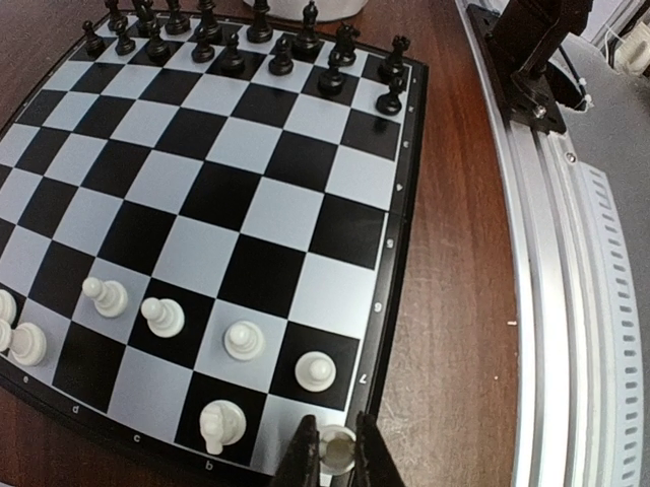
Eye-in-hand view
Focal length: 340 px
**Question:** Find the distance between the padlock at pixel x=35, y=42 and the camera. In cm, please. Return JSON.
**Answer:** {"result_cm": null}

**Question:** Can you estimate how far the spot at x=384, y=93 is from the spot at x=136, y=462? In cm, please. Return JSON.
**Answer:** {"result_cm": 24.4}

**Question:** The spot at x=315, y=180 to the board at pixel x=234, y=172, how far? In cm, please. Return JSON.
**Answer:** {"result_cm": 4.0}

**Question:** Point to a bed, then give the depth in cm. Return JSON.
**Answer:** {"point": null, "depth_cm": null}

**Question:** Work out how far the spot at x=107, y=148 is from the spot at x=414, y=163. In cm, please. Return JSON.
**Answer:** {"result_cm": 17.1}

